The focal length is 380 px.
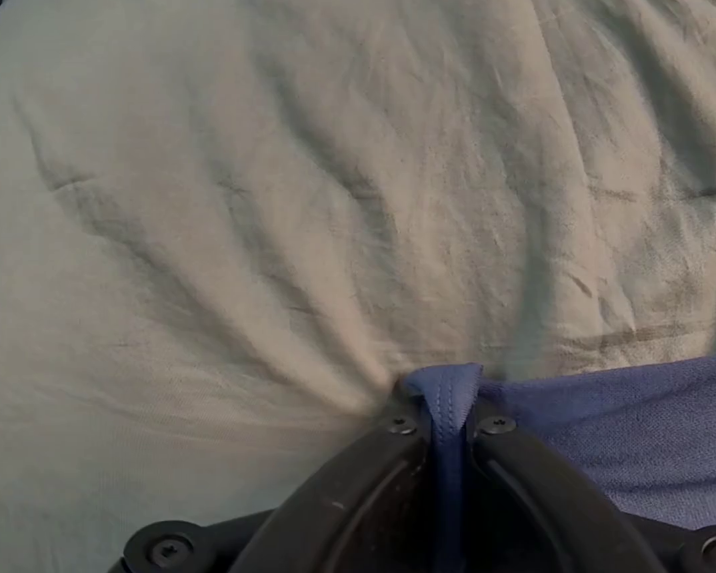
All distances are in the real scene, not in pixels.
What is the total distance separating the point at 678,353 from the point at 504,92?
128 mm

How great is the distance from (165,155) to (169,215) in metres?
0.025

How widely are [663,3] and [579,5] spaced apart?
2.16 inches

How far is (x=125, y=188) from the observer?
132mm

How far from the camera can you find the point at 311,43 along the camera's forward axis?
0.131 m

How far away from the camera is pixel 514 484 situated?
66 millimetres

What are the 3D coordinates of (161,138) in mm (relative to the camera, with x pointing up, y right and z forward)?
(54, -81, 134)

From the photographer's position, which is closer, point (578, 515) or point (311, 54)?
point (578, 515)

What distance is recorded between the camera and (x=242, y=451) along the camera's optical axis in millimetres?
120

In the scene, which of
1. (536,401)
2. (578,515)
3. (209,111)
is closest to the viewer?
(578,515)

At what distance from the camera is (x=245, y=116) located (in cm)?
13.2

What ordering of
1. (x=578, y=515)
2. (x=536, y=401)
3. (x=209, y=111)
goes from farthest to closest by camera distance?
(x=209, y=111)
(x=536, y=401)
(x=578, y=515)

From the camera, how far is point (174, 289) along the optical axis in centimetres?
12.8

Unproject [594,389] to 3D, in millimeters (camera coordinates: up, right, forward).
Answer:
(-39, 78, 111)

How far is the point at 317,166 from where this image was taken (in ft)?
0.428

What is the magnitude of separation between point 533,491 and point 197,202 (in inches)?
5.20

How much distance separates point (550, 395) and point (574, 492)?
58 millimetres

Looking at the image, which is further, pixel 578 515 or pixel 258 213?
pixel 258 213

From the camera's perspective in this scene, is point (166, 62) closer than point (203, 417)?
No

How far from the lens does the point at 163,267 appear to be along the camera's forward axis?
0.128m

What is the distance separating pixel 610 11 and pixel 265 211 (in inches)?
6.95

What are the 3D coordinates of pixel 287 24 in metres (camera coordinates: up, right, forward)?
(0.107, -0.036, 0.135)

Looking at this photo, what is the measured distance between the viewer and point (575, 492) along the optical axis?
59 millimetres
